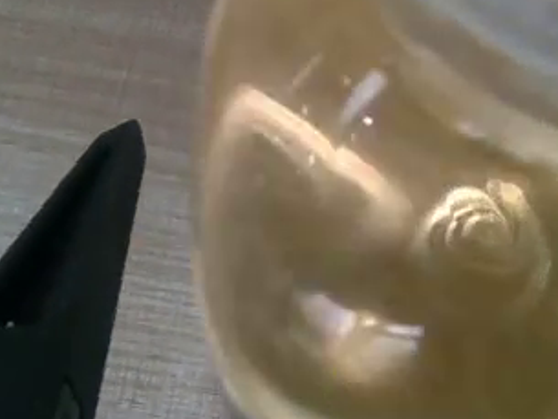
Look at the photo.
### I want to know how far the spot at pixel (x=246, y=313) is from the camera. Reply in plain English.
The depth is 17.2 cm.

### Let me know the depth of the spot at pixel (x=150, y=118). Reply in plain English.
Approximately 20.0 cm.

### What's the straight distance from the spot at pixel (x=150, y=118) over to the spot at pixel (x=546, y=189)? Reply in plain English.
roughly 13.3 cm

